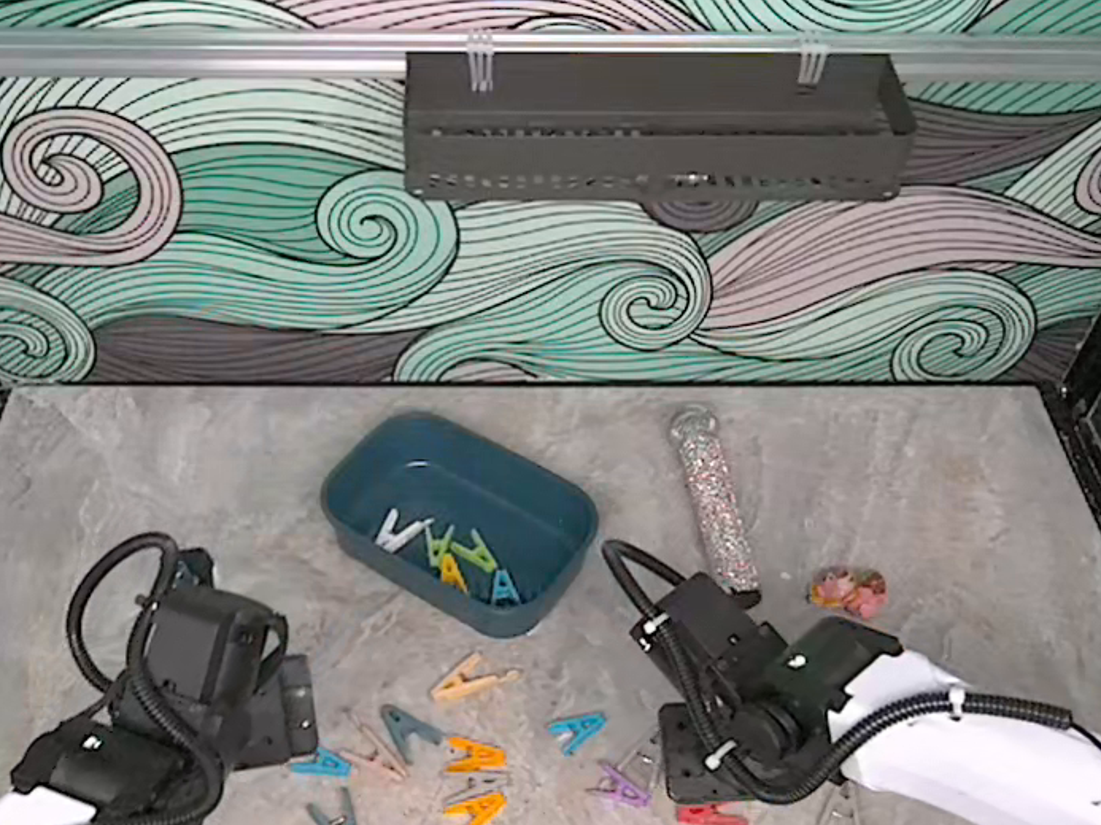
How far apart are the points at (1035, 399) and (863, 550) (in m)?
0.303
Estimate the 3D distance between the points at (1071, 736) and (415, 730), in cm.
56.4
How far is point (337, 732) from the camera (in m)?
0.971
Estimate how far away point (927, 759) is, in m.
0.560
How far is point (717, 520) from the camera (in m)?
1.075
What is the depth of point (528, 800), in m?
0.938
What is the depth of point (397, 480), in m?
1.139
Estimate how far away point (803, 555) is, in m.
1.097
